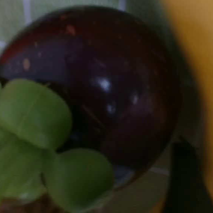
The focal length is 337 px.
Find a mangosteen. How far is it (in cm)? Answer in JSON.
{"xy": [94, 81], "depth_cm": 8.9}
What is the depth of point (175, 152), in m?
0.103
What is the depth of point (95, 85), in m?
0.089
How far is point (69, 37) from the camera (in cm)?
9.2
